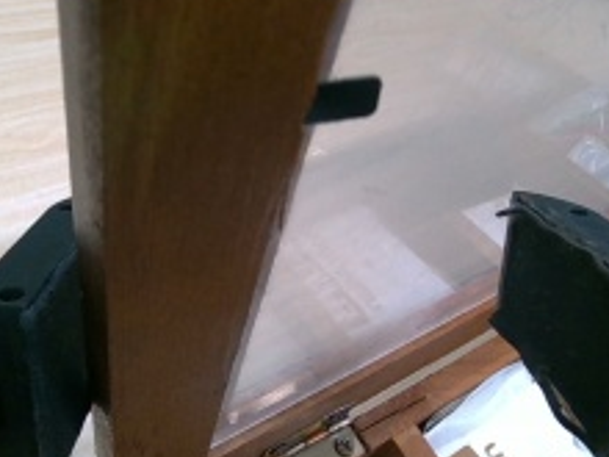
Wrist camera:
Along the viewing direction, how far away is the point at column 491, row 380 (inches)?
6.4 in

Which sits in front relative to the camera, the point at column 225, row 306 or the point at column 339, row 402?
the point at column 225, row 306

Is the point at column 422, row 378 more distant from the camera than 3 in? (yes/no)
yes

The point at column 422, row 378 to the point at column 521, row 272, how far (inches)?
2.9 in

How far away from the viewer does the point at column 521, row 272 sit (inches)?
3.5 in

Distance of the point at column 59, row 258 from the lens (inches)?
2.9 in

